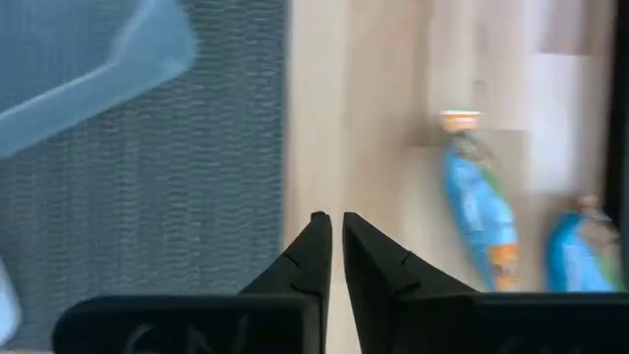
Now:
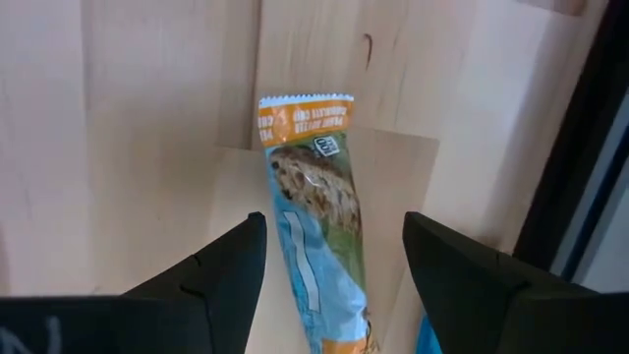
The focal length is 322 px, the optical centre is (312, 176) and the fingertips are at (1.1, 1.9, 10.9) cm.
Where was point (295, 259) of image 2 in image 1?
[463, 196]
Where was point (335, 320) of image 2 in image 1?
[494, 232]
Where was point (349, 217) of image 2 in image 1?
[493, 166]
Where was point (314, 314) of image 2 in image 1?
[479, 233]
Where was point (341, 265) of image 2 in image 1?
[493, 192]
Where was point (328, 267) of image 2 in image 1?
[485, 193]
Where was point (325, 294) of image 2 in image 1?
[485, 215]
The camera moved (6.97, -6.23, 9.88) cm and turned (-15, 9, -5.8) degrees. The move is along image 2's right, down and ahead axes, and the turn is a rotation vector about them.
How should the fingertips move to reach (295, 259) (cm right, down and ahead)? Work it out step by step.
In image 1: (463, 196)
Lens distortion: small
Corrected for the turn = (463, 196) rotated by (15, -9, 5.8) degrees = (408, 124)
Parallax in y = 124 - 259 = -135 px
Pixels from centre = 124 - 176 = -52 px
Depth = (focal length * move down - pixels from centre * move ahead) / parallax = (322 * (-6.23) - (-52) * 9.88) / (-135) = (-2006.06 - (-513.76)) / (-135) = -1492.3 / (-135) = 11.1 cm
Right of the camera = (x - centre x) * depth / focal length = (295 - 312) * 11.1 / 322 = -0.6 cm
Down from the camera = (y - centre y) * depth / focal length = (259 - 176) * 11.1 / 322 = 2.9 cm
Offset = (right, down, depth) - fingertips = (-0.6, 2.9, 11.1) - (1.1, 1.9, 10.9) = (-1.7, 1.0, 0.2) cm
Between the fingers? maybe
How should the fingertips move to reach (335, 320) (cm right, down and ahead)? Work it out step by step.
In image 1: (494, 232)
Lens distortion: small
Corrected for the turn = (494, 232) rotated by (15, -9, 5.8) degrees = (428, 160)
Parallax in y = 160 - 320 = -160 px
Pixels from centre = 160 - 176 = -16 px
Depth = (focal length * move down - pixels from centre * move ahead) / parallax = (322 * (-6.23) - (-16) * 9.88) / (-160) = (-2006.06 - (-158.08)) / (-160) = -1847.98 / (-160) = 11.5 cm
Right of the camera = (x - centre x) * depth / focal length = (335 - 312) * 11.5 / 322 = 0.8 cm
Down from the camera = (y - centre y) * depth / focal length = (320 - 176) * 11.5 / 322 = 5.1 cm
Offset = (right, down, depth) - fingertips = (0.8, 5.1, 11.5) - (1.1, 1.9, 10.9) = (-0.3, 3.2, 0.6) cm
Between the fingers? no
